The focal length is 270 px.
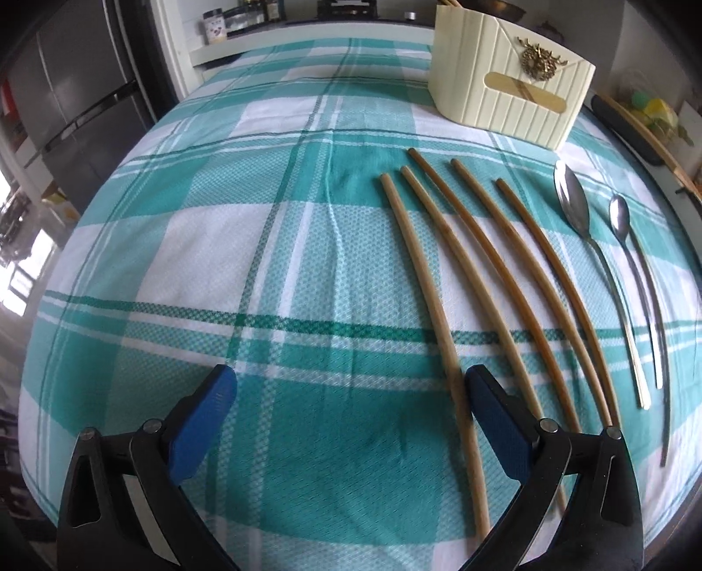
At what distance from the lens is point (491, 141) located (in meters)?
0.20

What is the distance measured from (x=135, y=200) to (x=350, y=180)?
0.19 meters

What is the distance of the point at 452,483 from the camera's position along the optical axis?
0.282 ft

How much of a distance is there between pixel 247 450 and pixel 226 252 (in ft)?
0.35

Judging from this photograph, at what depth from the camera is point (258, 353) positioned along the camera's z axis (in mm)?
116

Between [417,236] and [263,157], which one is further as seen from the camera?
[263,157]

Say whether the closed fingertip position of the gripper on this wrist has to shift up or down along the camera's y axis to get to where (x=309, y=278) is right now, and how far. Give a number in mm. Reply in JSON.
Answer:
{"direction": "up", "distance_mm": 41}

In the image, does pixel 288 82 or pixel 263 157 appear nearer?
pixel 263 157

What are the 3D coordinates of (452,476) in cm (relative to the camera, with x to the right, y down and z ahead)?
(4.3, 7.7, 8.8)

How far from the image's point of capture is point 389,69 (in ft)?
1.02

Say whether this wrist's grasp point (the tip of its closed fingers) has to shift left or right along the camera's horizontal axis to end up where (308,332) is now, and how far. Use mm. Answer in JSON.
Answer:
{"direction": "left", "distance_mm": 18}

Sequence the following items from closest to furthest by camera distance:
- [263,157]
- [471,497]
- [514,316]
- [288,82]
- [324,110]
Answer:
[471,497]
[514,316]
[263,157]
[324,110]
[288,82]

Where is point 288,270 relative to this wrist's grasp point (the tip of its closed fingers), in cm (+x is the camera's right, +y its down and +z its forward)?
(-3.1, -4.5, 0.6)

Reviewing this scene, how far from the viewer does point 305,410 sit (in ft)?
0.34

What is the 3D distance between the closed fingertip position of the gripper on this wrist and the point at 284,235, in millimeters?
77

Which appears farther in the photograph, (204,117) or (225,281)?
(204,117)

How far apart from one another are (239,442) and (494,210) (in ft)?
0.63

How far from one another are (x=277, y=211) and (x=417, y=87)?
0.27 meters

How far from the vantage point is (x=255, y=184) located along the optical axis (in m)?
0.17

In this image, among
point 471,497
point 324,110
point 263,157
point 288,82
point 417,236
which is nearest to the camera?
point 471,497

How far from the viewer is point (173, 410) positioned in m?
0.07

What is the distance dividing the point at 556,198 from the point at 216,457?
0.29 meters

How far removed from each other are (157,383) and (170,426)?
6.1 centimetres

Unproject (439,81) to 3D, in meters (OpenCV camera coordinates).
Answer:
(0.096, -0.221, 0.212)

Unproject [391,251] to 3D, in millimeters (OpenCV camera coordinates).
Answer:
(23, -21, 142)

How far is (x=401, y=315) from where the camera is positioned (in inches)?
4.90

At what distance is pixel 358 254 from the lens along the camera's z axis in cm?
14.1
